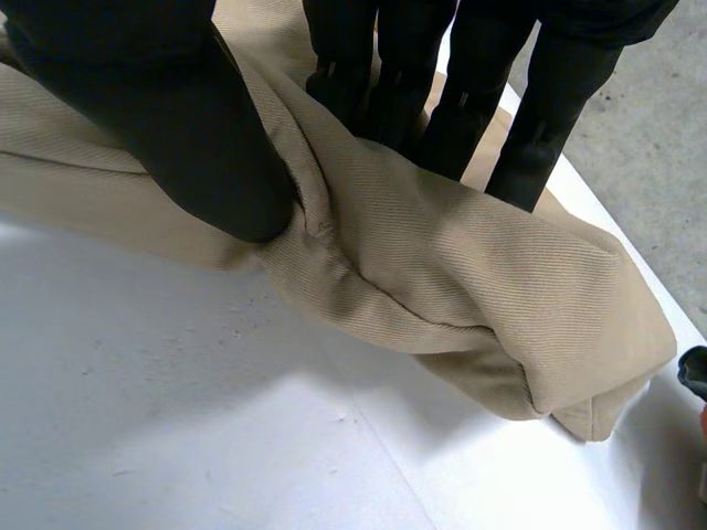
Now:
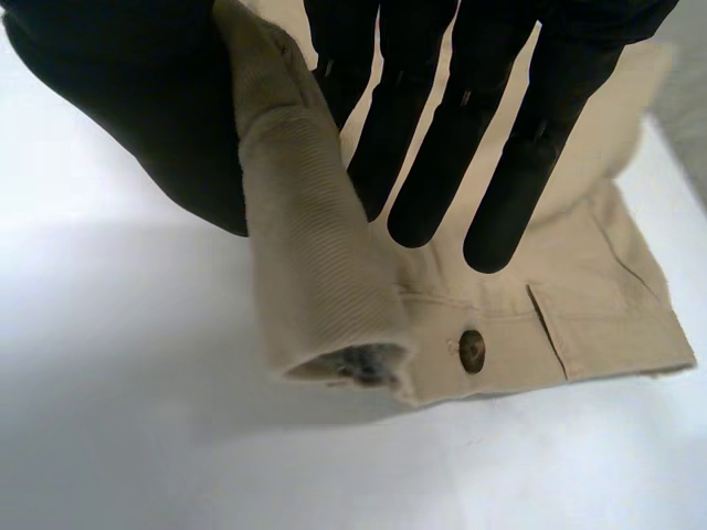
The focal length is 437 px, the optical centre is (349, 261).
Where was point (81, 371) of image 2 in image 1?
out of view
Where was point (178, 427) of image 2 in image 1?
out of view
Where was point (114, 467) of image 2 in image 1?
out of view
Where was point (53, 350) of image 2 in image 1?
out of view
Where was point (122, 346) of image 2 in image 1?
out of view
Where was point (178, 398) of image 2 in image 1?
out of view
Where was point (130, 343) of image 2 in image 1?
out of view
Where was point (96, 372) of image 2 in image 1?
out of view
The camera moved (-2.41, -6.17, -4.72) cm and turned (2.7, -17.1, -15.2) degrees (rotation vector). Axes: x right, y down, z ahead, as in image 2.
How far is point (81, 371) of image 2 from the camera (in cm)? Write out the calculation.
Same point in image 1: out of view, so can't triangulate
Estimated depth: about 13.9 cm
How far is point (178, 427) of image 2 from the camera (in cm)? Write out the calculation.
Same point in image 1: out of view, so can't triangulate
Estimated depth: about 14.6 cm
